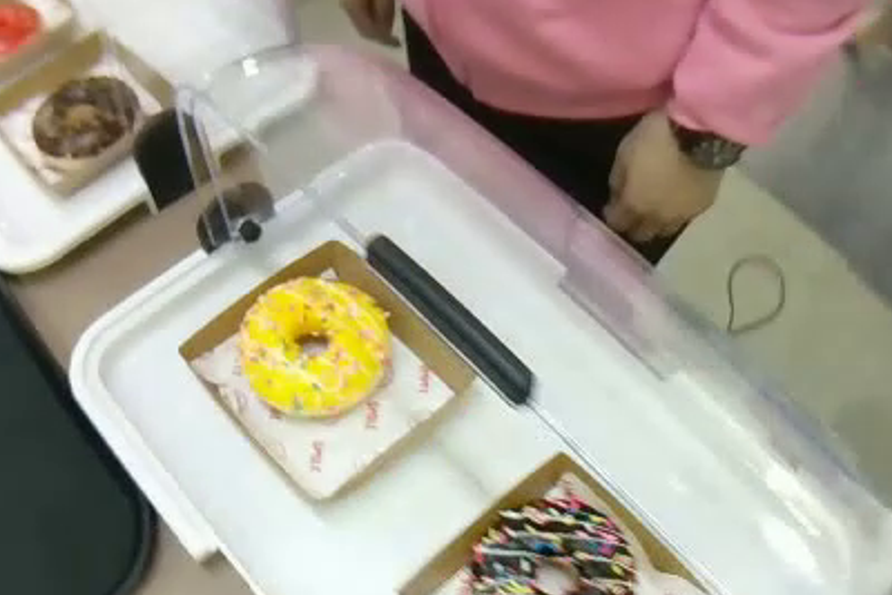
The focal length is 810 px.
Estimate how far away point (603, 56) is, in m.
0.55
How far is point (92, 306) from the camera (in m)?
0.55
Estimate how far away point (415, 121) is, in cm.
40.1
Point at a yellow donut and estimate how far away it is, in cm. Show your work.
Pixel: (302, 379)
Endpoints: (241, 347), (389, 347)
Size in pixels = 389 − 241 = 148 px
Physical size ≈ 9.0 cm
Distance from the camera = focal length × physical size / size in pixels = 810 × 9.0 / 148 = 49.3 cm
